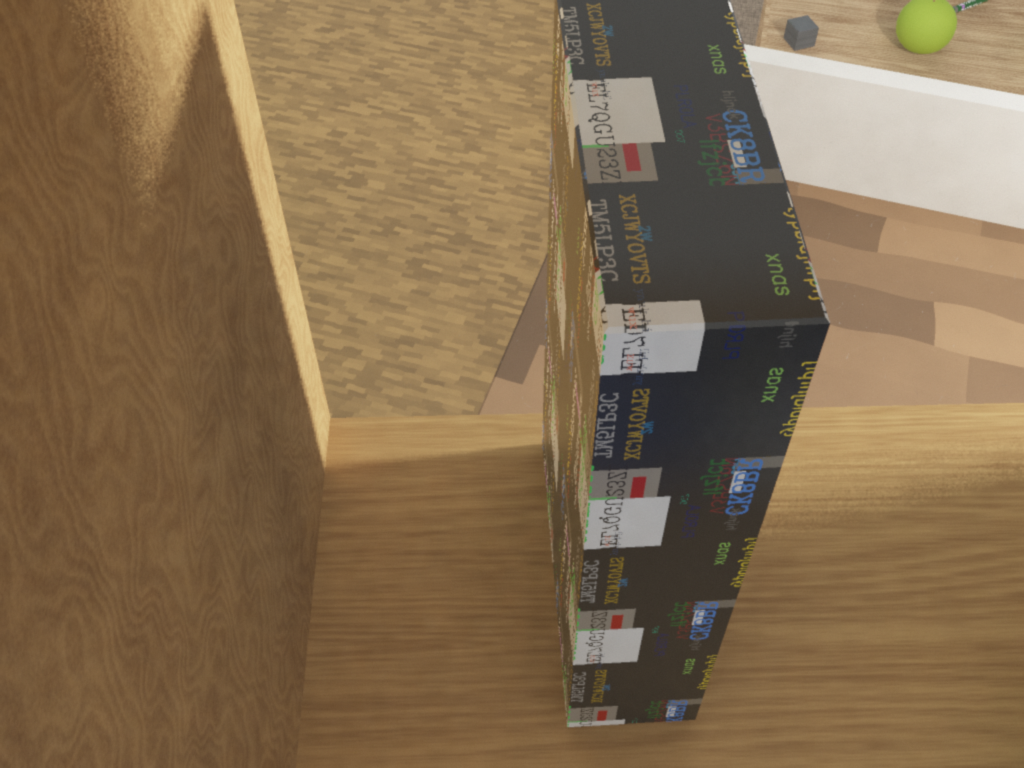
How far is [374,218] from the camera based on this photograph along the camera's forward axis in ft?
7.432

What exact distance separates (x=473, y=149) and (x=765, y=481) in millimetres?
2244

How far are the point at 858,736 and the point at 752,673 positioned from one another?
0.035 metres

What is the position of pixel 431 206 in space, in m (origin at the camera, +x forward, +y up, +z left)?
(2.286, 0.371, 0.168)

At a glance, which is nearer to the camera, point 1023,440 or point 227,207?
point 227,207

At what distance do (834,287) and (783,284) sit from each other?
731 millimetres

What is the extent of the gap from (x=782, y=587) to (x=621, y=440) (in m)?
0.168

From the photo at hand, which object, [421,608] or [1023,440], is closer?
[421,608]

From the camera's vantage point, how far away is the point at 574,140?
0.713ft

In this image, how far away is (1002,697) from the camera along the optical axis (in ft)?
1.080

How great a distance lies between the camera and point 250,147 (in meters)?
0.276

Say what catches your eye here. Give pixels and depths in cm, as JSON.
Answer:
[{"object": "box", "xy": [663, 346], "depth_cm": 18.6}]

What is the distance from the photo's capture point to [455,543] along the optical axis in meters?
0.363

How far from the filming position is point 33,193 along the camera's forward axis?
0.481 ft

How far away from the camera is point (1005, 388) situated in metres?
0.820

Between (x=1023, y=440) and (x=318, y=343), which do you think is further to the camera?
(x=318, y=343)

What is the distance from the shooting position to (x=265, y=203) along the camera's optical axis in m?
0.293

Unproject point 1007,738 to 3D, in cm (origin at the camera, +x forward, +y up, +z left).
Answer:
(32.2, -10.4, -14.6)
